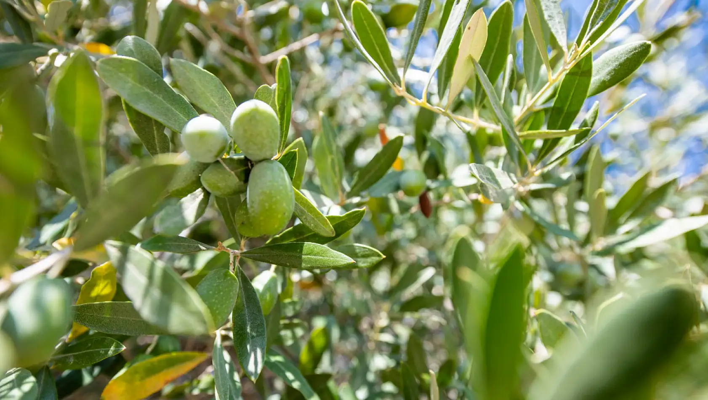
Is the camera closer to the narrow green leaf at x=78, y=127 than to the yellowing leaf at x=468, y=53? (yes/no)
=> Yes.
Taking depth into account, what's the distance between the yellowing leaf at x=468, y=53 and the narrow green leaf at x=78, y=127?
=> Roughly 13.6 centimetres.
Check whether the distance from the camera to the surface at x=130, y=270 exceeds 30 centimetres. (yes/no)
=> No.
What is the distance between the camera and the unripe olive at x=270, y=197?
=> Roughly 13.3 centimetres.
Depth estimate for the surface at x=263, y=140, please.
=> Roughly 13.8 centimetres.
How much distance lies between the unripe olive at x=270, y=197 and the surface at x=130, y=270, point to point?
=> Roughly 4.0 centimetres.
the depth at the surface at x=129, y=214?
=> Roughly 12.2 centimetres.
